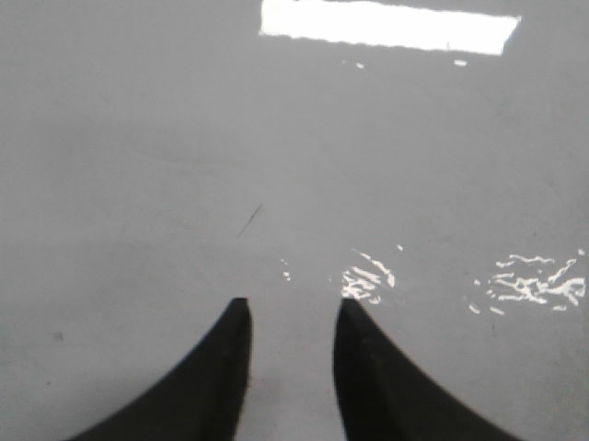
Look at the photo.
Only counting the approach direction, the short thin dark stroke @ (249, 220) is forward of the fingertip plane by 8.4 cm.
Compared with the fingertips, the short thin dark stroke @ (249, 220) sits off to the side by 1.8 cm to the left.
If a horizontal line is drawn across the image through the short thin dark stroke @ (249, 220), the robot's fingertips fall below it.
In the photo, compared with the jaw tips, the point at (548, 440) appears lower.
